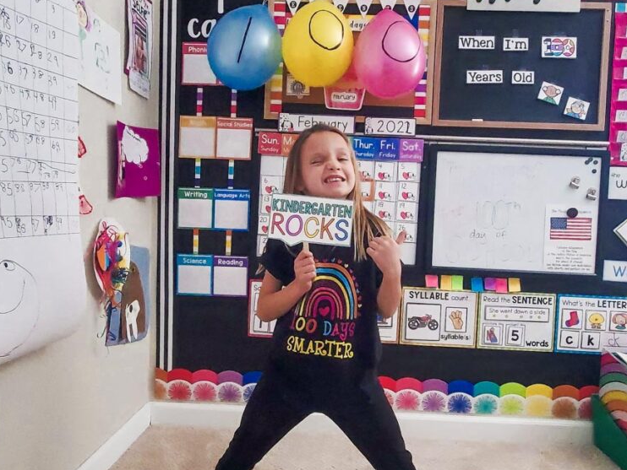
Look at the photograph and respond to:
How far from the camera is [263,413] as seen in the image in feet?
4.13

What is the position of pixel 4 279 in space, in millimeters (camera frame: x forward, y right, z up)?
(1116, -638, -93)

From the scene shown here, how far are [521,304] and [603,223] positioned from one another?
1.44 ft

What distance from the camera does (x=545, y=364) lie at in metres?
1.93

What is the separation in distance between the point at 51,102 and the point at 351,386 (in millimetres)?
1004

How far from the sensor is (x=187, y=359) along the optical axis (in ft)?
6.81

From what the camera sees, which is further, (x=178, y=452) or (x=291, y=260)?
(x=178, y=452)

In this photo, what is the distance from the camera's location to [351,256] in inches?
49.4

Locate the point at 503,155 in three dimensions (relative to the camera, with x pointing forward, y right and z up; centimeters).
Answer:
(188, 72, 30)

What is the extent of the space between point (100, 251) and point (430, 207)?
1143 mm

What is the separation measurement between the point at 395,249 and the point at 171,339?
1201 mm

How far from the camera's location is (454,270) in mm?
1928

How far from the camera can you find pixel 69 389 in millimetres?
1520

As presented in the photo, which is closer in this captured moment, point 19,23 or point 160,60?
point 19,23

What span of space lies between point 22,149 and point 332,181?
70 centimetres

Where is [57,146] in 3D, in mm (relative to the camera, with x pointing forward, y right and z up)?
(1316, -628, 220)

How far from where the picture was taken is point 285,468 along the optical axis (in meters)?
1.73

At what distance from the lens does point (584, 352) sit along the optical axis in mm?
1902

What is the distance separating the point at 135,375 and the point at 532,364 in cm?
152

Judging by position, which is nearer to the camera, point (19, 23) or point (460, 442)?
point (19, 23)

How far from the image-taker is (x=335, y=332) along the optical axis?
1229 mm
